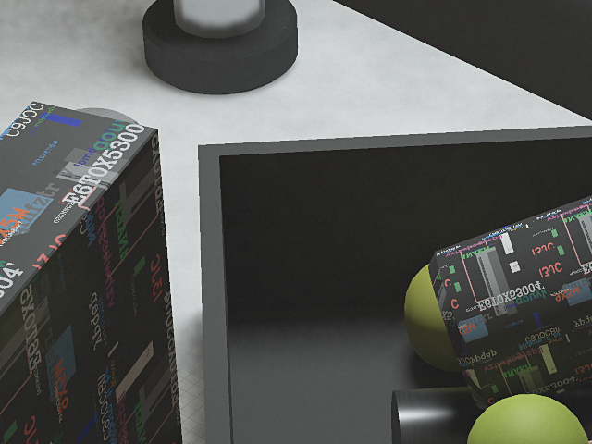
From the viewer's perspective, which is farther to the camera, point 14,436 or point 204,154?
point 204,154

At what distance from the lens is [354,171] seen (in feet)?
3.754

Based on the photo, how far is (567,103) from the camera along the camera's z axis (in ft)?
4.930

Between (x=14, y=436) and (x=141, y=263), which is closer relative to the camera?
(x=14, y=436)

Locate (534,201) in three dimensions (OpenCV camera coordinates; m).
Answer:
(0.141, -0.012, 1.164)

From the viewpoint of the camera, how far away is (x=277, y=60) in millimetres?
1404

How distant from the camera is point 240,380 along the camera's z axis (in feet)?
3.779

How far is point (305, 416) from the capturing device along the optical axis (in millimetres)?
1126

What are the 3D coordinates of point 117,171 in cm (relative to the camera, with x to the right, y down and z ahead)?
(-7.3, -2.1, 80.9)

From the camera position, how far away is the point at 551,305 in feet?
3.155

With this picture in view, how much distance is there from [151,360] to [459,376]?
1.027ft

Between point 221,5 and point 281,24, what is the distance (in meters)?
0.053

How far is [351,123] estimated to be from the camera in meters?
1.370

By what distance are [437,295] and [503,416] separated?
76 millimetres

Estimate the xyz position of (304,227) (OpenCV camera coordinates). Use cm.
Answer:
(0.5, 0.3, 116.6)

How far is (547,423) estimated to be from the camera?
36.65 inches

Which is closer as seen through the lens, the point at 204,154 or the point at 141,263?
the point at 141,263

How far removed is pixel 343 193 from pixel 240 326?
0.354 ft

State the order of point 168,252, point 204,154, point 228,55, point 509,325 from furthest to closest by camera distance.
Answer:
1. point 228,55
2. point 168,252
3. point 204,154
4. point 509,325

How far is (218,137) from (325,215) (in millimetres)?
218

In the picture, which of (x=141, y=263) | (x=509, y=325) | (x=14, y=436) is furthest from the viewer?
(x=509, y=325)

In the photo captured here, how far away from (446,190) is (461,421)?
0.181 meters

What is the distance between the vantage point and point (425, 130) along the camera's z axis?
1361mm
